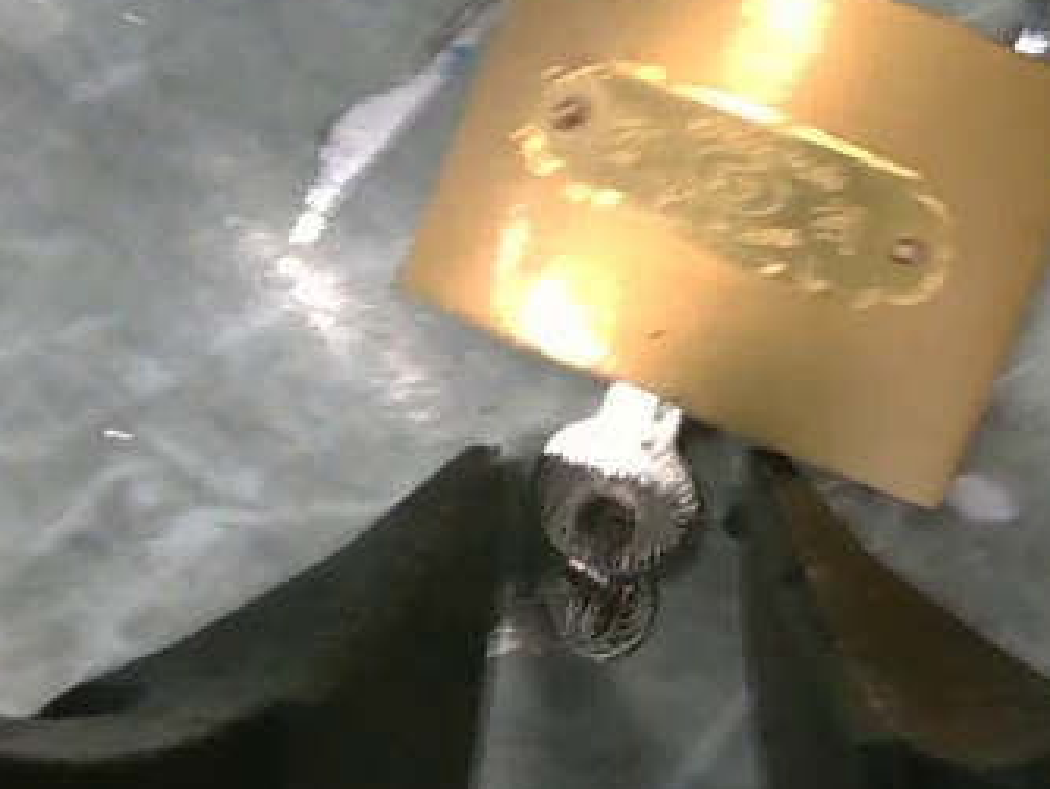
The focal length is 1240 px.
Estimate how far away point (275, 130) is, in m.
0.156
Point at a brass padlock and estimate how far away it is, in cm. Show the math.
Pixel: (756, 190)
Edges: (477, 79), (1027, 302)
Size in pixels = √((1027 − 477)² + (302 − 79)²) = 593 px
Actual size ≈ 6.7 cm
Depth = focal length × actual size ÷ size in pixels = 1240 × 6.7 ÷ 593 = 14.0 cm
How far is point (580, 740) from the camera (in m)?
0.155
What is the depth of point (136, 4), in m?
0.157
